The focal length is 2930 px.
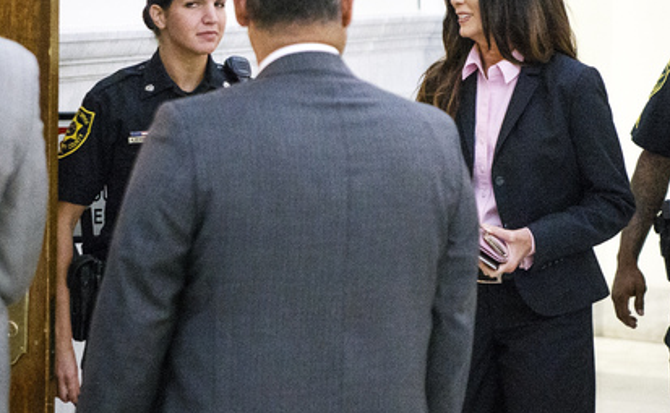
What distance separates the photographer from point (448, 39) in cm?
719

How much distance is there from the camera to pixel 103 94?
708 centimetres

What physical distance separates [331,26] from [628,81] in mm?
11578

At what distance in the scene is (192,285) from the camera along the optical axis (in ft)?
14.0

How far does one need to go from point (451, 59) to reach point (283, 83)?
9.42 feet

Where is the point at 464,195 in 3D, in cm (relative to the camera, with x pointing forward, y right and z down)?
(461, 20, -2)

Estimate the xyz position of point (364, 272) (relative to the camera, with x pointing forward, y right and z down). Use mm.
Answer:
(4289, 43, 97)

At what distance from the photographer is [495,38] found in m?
6.69

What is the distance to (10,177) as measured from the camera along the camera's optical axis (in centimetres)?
428

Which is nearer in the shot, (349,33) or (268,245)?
(268,245)

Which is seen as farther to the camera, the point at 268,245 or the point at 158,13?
the point at 158,13

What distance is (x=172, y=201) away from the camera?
13.6 feet

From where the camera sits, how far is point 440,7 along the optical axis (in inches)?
551

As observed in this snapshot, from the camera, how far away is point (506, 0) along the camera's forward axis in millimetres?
6668

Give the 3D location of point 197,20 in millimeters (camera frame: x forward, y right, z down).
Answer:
(7187, -337, -457)

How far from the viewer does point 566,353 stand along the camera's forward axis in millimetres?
6655

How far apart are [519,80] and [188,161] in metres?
2.65

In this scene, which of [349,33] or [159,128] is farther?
[349,33]

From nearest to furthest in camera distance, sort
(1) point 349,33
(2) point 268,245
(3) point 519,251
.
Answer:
(2) point 268,245, (3) point 519,251, (1) point 349,33

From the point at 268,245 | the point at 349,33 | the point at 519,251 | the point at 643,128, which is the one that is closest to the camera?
the point at 268,245

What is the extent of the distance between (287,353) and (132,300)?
236 millimetres

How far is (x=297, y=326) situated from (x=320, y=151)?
26 centimetres

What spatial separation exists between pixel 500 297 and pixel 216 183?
2567mm
